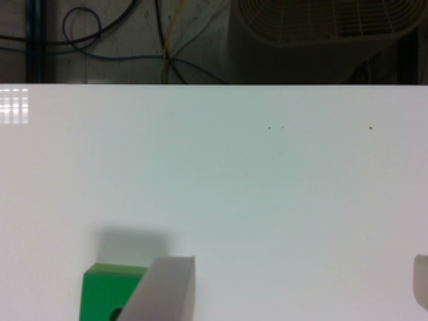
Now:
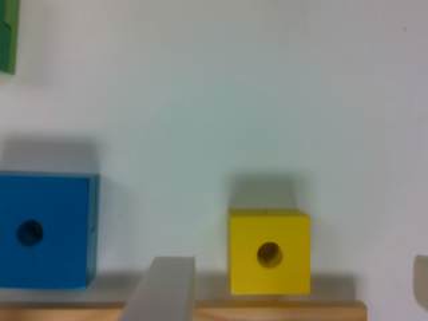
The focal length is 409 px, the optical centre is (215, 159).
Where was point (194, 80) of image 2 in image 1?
out of view
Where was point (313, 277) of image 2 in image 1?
out of view
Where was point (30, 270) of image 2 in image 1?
out of view
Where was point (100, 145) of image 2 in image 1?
out of view
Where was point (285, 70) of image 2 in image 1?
out of view
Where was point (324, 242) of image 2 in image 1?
out of view
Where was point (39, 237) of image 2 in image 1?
out of view
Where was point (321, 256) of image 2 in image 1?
out of view
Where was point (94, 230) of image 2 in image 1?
out of view
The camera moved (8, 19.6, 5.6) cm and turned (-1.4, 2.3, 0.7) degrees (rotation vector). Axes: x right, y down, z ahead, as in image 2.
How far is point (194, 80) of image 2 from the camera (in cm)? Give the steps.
In image 1: out of view, so can't triangulate
Depth by eye ~ 26.7 cm
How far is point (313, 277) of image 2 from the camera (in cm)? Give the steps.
In image 1: out of view, so can't triangulate
Depth by eye ~ 27.4 cm
